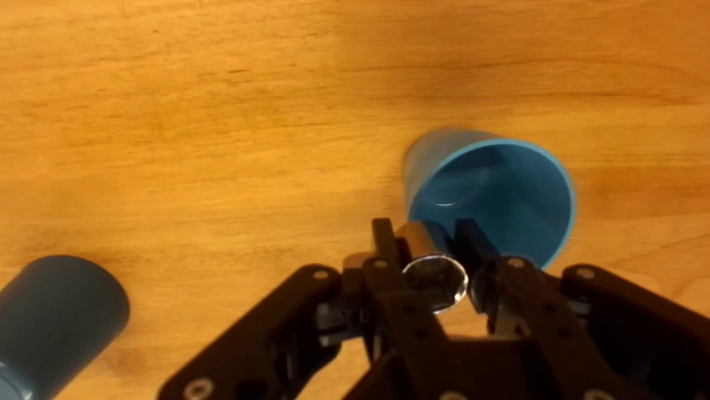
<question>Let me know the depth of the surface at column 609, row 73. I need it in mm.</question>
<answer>245 mm</answer>
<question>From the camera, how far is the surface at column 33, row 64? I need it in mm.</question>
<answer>229 mm</answer>
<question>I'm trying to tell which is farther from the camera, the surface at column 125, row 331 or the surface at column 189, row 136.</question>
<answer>The surface at column 125, row 331</answer>
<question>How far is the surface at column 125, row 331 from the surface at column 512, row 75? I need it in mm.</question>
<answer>319 mm</answer>
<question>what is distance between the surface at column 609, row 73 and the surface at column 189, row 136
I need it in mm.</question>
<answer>257 mm</answer>
